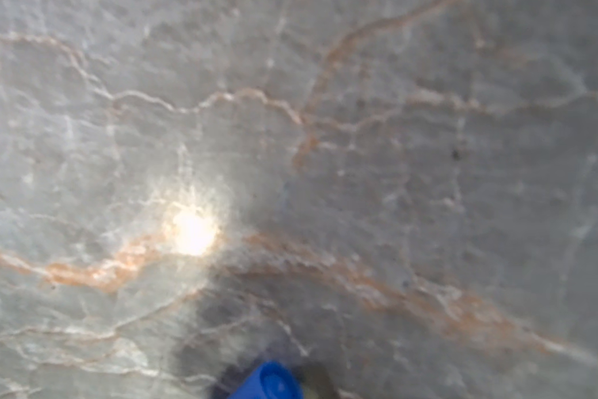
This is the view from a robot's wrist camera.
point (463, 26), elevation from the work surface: 0.0 in
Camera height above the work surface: 2.8 in
